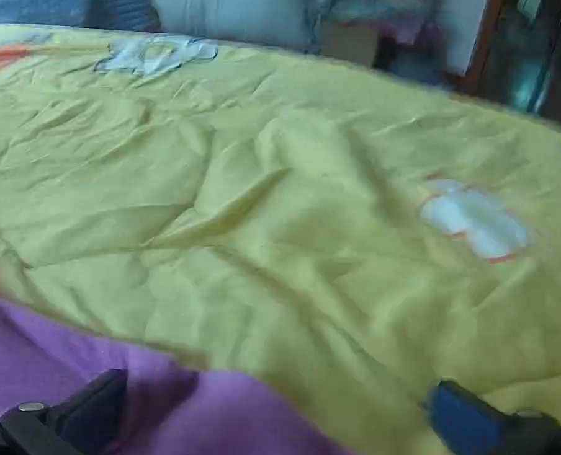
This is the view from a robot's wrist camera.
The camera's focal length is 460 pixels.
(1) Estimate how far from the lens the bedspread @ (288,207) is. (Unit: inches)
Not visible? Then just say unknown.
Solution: Depth: 8 inches.
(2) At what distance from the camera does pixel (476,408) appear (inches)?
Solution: It's about 4 inches away.
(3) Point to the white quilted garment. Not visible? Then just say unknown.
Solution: unknown
